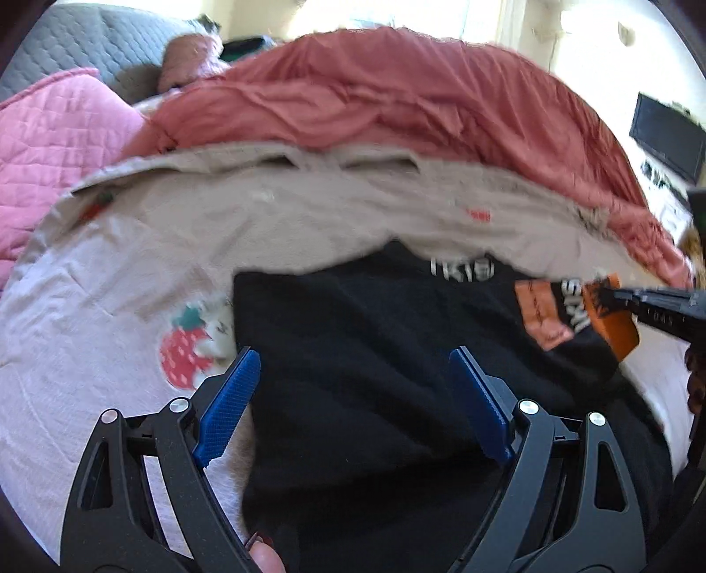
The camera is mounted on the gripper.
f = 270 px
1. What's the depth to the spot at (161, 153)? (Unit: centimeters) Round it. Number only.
43
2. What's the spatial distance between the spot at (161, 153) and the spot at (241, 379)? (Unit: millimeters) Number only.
592
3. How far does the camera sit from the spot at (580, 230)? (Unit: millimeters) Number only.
484
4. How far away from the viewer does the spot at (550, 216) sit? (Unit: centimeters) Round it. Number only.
48
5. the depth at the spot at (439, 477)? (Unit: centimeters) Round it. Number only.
11
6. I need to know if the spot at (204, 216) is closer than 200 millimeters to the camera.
No
